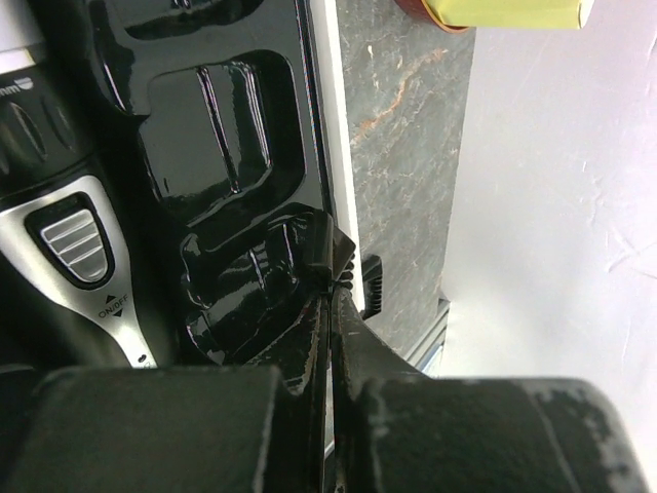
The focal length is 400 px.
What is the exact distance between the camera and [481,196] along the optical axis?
1.690 ft

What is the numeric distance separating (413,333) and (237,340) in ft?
1.231

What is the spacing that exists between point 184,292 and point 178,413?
98 mm

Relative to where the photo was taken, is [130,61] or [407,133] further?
[407,133]

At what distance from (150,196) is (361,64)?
200mm

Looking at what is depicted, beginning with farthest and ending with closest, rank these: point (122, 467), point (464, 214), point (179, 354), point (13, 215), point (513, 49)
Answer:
point (464, 214), point (513, 49), point (179, 354), point (13, 215), point (122, 467)

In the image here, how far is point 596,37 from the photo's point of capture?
1.324ft

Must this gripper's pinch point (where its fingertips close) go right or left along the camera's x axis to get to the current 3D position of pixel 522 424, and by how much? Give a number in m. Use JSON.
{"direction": "right", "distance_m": 0.016}

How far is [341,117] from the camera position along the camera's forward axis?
151mm

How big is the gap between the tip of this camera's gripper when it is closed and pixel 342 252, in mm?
18

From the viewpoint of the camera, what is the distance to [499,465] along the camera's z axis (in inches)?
1.16

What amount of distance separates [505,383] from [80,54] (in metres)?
0.100

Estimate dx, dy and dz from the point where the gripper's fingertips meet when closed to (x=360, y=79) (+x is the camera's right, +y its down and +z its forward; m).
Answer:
(0.019, -0.131, 0.118)

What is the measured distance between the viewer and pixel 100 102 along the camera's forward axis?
9.0 cm

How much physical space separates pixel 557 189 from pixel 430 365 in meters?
0.297

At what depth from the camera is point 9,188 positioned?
0.079 metres

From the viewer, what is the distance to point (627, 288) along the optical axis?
0.464 meters

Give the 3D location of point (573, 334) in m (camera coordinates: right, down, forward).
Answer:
(0.310, 0.112, 0.517)

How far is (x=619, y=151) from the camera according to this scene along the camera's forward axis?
16.73 inches

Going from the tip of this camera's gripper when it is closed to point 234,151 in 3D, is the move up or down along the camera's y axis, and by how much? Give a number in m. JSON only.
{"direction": "up", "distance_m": 0.050}

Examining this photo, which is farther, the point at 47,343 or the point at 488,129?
the point at 488,129

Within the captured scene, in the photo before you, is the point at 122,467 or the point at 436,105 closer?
the point at 122,467

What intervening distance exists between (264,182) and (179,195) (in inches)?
1.36

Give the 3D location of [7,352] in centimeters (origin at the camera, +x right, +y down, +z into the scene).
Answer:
(-7.1, 2.3, 8.7)

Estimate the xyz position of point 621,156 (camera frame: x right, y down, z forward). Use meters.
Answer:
(0.307, -0.098, 0.425)

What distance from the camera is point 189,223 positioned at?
0.121 m

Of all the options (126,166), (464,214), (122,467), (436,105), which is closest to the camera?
(122,467)
